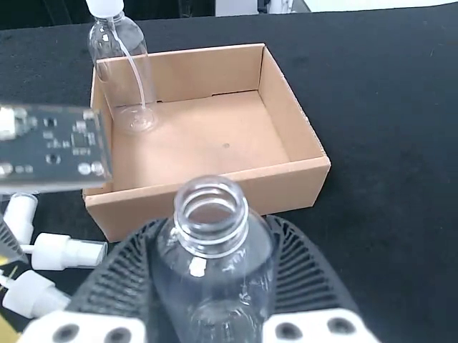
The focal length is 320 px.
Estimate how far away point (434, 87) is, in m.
0.312
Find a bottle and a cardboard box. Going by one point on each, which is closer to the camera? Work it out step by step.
Bottle: pixel (115, 36), depth ≈ 22.5 cm
Cardboard box: pixel (234, 121), depth ≈ 28.5 cm
Depths: 22.5 < 28.5
Answer: bottle
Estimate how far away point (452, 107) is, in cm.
29.7
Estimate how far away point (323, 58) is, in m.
0.336
